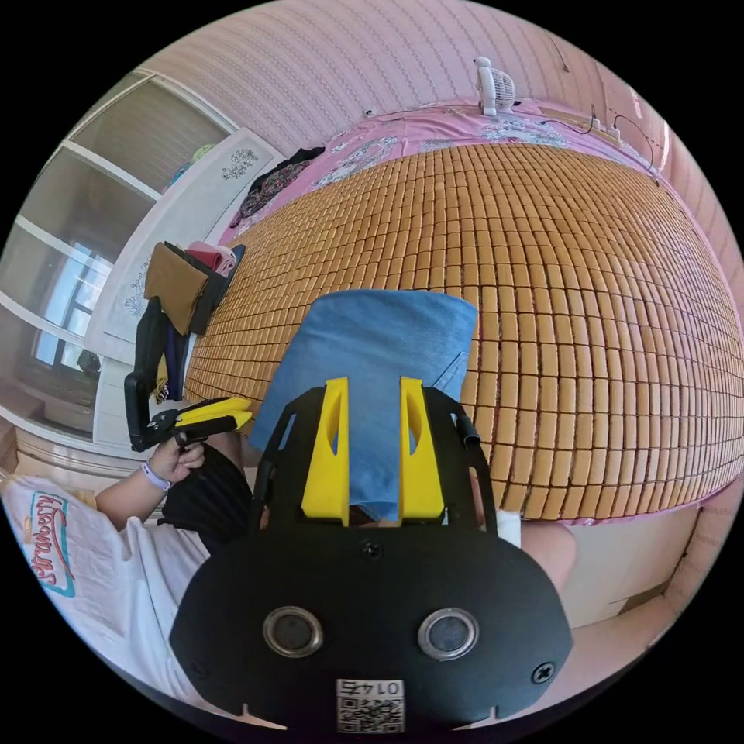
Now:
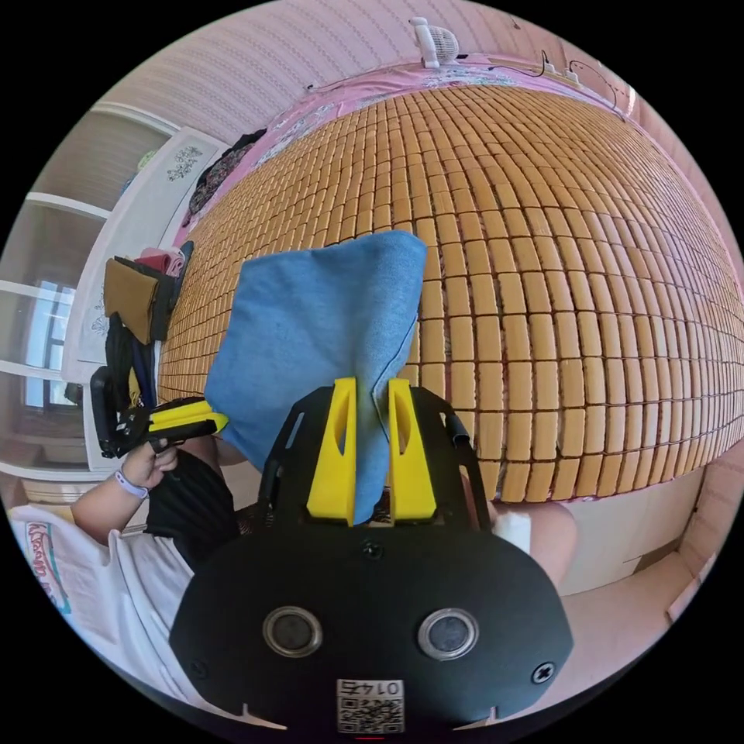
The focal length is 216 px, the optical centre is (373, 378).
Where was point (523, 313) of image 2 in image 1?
[555, 377]
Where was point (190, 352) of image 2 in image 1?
[235, 354]
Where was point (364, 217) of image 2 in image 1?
[437, 273]
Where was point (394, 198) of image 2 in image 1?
[464, 260]
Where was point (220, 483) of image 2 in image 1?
[243, 482]
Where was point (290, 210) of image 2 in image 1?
[359, 244]
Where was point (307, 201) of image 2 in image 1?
[377, 239]
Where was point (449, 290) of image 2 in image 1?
[502, 351]
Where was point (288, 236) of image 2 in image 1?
[359, 270]
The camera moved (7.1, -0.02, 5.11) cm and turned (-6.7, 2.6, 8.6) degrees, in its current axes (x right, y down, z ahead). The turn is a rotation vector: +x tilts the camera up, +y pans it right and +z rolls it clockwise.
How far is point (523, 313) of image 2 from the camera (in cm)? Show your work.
Match in image 1: (555, 377)
Lens distortion: too large to triangulate
Estimated depth ≈ 16.3 cm
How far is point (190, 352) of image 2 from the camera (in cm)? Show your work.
Match in image 1: (235, 354)
Lens distortion: too large to triangulate
Estimated depth ≈ 45.2 cm
